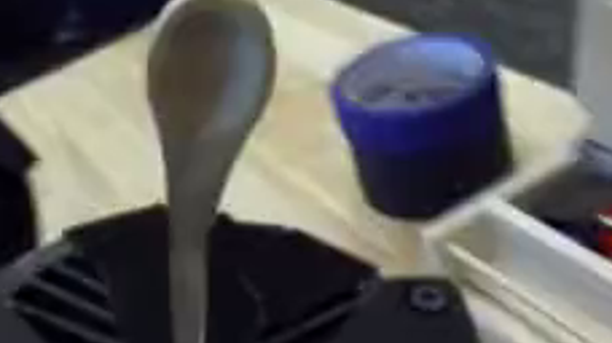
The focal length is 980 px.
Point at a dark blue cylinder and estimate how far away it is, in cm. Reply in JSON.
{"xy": [417, 116], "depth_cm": 53.5}
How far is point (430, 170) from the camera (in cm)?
54.9
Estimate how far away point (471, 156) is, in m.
0.548
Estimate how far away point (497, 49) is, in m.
2.284
